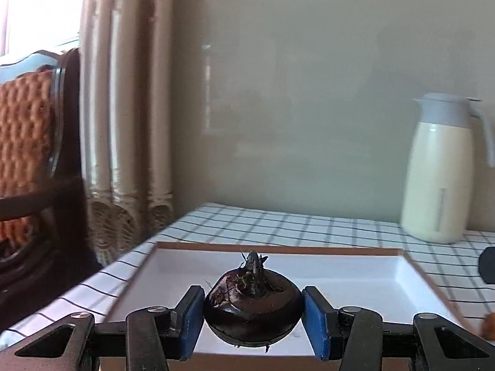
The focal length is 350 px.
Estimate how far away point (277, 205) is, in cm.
76.6
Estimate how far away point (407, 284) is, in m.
0.404
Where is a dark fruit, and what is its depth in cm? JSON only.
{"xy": [253, 306], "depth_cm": 13.3}
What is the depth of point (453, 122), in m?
0.521
